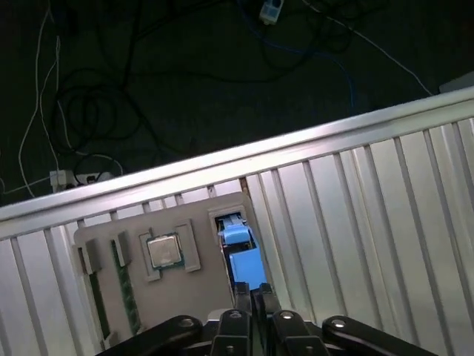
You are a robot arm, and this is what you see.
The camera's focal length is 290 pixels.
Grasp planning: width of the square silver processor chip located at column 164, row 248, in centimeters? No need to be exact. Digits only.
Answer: 3
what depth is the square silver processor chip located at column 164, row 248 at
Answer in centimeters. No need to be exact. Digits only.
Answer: 33
